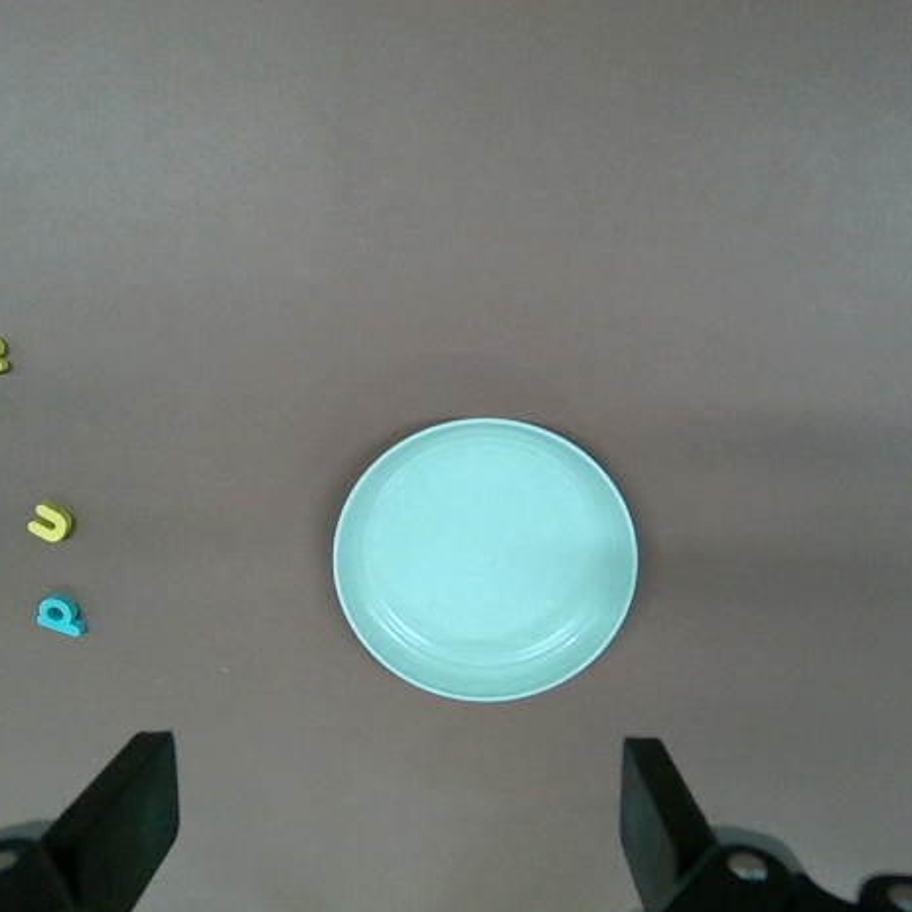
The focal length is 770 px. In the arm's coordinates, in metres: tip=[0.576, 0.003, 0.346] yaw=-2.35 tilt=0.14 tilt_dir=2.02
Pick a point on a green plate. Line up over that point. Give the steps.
Green plate: pixel (486, 559)
Spot straight below the gripper: (458, 440)
Error right in the image ~ 0.018 m
Error up in the image ~ -0.084 m
Image right, in the arm's axes = (cos(yaw), sin(yaw)) = (cos(-2.35), sin(-2.35)) = (-0.703, -0.711)
Image up, in the arm's axes = (-sin(yaw), cos(yaw)) = (0.711, -0.703)
Move = error right * image right + error up * image up = 0.018 * (-0.703, -0.711) + (-0.084) * (0.711, -0.703) = (-0.072, 0.046) m
Goal = tip + move = (0.576, 0.003) + (-0.072, 0.046) = (0.504, 0.049) m
Distance to move = sqrt((-0.072)**2 + 0.046**2) = 0.085 m
Lined up before the move (within 0.02 m)? 0.085 >= 0.02, so no
